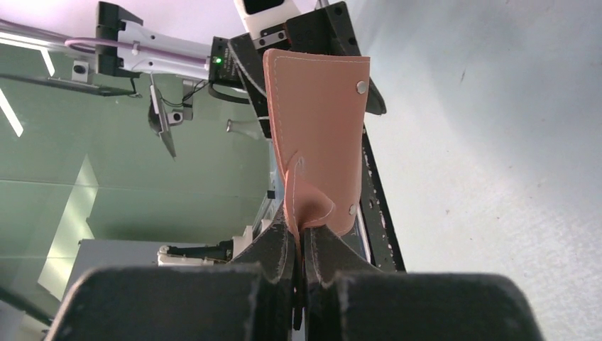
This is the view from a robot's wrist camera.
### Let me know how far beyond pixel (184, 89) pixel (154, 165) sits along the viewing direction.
Pixel (154, 165) is farther by 673 millimetres.

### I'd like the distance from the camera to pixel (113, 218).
It's roughly 1919 millimetres from the lens.

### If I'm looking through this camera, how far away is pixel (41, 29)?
Around 696 millimetres.

